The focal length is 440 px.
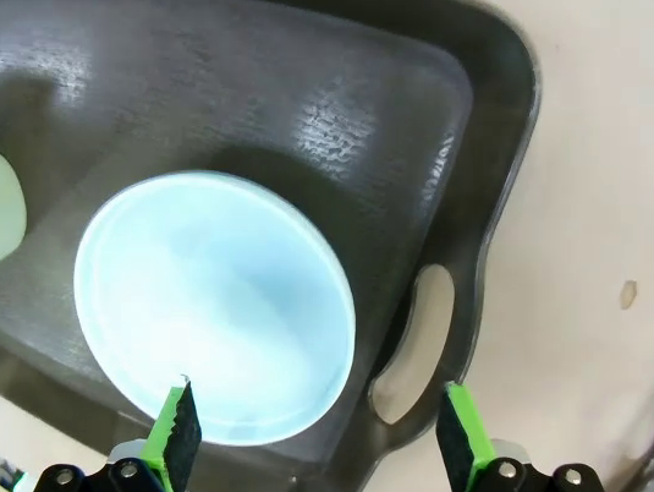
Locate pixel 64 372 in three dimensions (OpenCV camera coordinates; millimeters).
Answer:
(-179, 84, 257)

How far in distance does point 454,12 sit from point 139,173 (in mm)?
154

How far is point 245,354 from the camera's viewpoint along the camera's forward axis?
0.162 metres

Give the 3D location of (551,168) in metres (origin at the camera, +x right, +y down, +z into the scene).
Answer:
(0.097, -0.034, 0.173)

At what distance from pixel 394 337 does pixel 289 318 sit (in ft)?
0.228

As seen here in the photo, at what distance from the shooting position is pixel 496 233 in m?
0.187

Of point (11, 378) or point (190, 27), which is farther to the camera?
point (11, 378)

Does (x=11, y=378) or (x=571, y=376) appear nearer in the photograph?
(x=571, y=376)

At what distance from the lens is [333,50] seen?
0.552 feet

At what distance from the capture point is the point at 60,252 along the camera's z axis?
8.70 inches

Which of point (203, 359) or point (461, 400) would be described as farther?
point (203, 359)

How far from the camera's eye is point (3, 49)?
0.184 meters

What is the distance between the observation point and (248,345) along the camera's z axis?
0.161 m

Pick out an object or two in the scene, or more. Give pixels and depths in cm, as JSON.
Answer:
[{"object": "dark tray", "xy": [333, 123], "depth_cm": 17.8}]

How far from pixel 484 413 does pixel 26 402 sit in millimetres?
298

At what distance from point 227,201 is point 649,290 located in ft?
0.665

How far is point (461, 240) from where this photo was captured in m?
0.170

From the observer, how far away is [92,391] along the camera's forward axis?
0.845 ft
